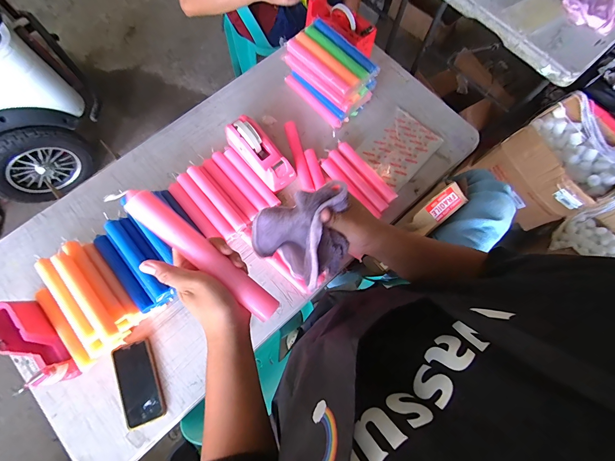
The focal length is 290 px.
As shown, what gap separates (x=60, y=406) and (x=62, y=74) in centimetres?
128.9

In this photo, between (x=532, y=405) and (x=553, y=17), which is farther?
(x=553, y=17)

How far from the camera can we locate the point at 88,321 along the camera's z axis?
0.548 metres

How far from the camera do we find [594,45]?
0.869 metres

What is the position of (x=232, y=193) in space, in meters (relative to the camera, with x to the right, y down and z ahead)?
(-0.180, -0.090, 0.709)

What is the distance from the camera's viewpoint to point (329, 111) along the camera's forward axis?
2.514 ft

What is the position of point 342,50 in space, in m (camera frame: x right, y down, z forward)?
(0.082, -0.416, 0.681)

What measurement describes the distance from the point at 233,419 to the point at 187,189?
52.5 cm

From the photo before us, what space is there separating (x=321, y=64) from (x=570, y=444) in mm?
730

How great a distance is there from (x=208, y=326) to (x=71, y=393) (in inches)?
21.42

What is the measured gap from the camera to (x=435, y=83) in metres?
1.278

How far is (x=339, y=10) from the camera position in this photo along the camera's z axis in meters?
0.749

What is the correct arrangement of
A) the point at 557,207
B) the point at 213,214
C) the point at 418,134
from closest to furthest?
the point at 213,214, the point at 418,134, the point at 557,207

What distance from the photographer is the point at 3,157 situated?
1.156 meters

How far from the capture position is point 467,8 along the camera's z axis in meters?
0.915

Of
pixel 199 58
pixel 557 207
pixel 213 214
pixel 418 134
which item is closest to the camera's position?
pixel 213 214

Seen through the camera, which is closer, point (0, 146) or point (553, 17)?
point (553, 17)

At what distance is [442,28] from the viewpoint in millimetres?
1473

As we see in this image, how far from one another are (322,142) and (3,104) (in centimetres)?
119.3

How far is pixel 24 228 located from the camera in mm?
688

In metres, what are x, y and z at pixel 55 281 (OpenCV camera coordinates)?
(-0.486, 0.099, 0.567)

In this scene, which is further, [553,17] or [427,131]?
[553,17]

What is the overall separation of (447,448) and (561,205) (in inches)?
48.67
